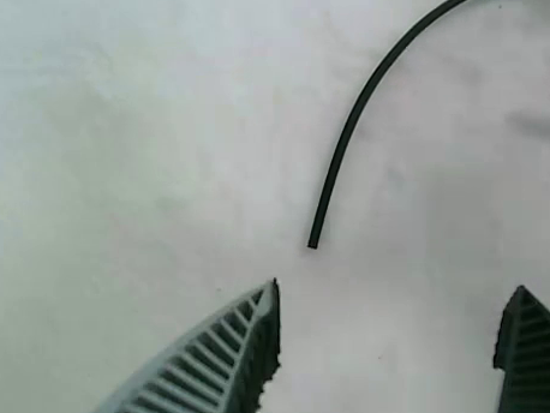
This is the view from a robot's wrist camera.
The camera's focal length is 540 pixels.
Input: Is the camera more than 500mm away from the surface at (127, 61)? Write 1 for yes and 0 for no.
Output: 0
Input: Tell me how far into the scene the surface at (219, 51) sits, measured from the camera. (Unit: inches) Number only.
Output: 7.8
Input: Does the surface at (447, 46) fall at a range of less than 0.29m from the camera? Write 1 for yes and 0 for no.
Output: 1
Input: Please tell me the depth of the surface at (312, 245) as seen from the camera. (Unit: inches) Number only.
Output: 6.8
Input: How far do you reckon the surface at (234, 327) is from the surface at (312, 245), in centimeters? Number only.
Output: 6.7
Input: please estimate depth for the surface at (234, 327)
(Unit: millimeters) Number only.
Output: 111
